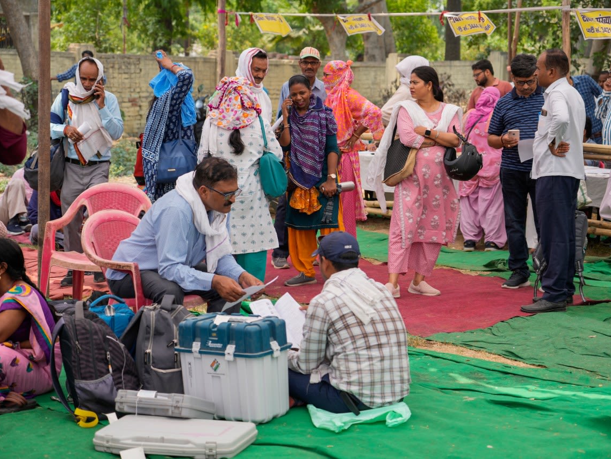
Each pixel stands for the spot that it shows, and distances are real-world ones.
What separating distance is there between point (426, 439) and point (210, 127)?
3416 mm

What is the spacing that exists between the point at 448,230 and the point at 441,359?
1813 mm

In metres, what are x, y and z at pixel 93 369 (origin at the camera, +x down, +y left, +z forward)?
(0.67, 1.01, 3.92)

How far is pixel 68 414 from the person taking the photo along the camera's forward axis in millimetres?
4036

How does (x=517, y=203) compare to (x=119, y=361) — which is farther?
(x=517, y=203)

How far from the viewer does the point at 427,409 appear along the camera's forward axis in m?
4.09

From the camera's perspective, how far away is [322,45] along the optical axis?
3215 cm

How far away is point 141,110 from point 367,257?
52.4 ft

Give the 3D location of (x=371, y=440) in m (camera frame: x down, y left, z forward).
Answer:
(0.95, -0.30, 3.68)

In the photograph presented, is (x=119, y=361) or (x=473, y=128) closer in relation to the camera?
(x=119, y=361)

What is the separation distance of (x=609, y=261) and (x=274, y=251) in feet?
11.0

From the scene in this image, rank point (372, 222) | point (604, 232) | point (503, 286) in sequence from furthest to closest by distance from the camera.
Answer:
point (372, 222) > point (604, 232) > point (503, 286)

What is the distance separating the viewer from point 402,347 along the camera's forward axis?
12.8ft

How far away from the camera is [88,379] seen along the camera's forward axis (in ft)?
12.9

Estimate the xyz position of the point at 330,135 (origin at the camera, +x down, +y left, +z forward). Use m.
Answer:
(-0.83, -0.22, 7.25)

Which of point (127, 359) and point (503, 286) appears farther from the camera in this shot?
point (503, 286)

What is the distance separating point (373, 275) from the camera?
786 cm

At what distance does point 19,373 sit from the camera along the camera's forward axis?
4.13 meters

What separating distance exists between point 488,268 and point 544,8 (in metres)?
3.07

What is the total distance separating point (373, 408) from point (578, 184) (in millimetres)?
3159

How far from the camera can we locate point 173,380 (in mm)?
3986

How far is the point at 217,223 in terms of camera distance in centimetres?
486

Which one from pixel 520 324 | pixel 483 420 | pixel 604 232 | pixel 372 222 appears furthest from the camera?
pixel 372 222
